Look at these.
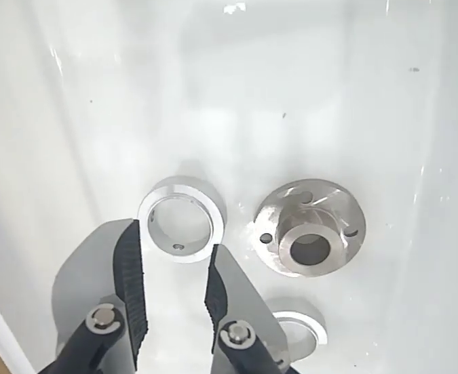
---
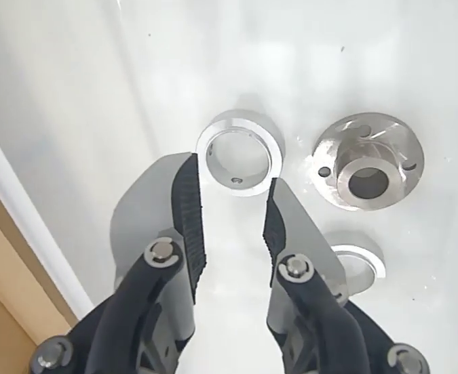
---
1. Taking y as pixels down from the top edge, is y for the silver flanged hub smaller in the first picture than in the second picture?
no
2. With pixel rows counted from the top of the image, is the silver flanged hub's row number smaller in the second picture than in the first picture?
yes
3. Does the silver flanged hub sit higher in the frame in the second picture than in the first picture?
yes
